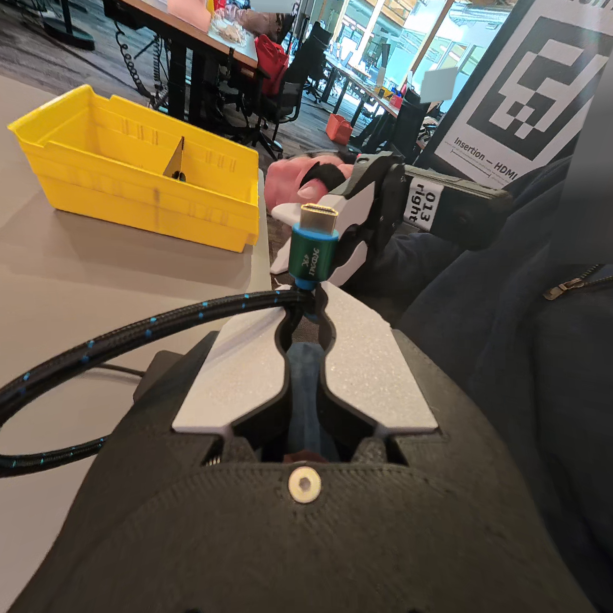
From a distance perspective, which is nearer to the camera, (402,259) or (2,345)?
(2,345)

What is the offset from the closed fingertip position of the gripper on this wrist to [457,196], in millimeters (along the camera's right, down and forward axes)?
(115, -73, 53)

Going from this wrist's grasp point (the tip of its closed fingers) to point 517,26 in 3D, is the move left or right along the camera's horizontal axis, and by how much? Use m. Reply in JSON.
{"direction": "right", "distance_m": 0.351}

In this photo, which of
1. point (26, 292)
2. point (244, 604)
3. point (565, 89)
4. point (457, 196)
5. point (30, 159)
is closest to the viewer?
point (244, 604)

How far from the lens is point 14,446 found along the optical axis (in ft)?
0.677

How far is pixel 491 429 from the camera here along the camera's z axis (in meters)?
0.062

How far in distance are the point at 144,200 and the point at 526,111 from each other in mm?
638

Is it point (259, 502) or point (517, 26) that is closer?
point (259, 502)

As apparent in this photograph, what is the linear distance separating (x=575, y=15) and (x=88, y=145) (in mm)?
778

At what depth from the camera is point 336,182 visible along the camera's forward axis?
186 millimetres

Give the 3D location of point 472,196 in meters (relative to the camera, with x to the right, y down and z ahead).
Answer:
(0.121, -0.080, 0.187)

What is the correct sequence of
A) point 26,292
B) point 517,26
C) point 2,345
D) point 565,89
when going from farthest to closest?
point 517,26
point 565,89
point 26,292
point 2,345

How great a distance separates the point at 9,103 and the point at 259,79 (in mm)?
1927

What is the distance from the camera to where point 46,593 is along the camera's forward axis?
40 millimetres

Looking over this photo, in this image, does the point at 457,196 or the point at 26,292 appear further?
the point at 26,292

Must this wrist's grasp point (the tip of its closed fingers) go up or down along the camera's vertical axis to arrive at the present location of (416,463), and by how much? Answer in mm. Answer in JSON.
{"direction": "down", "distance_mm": 44}

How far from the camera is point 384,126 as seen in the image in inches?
141.67

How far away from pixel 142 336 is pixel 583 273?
13.78 inches

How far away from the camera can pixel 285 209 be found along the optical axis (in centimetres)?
18.4

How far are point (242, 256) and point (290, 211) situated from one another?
0.295 m

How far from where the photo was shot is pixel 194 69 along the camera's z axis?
2076 mm

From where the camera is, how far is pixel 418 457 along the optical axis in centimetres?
5.7

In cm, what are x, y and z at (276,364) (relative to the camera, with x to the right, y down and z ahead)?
(-0.9, 1.8, 8.0)

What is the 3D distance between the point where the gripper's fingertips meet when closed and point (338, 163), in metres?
0.128

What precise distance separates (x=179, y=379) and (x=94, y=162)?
380 mm

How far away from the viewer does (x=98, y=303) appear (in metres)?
0.305

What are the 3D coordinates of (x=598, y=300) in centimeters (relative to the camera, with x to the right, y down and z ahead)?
(25.5, -0.5, 22.4)
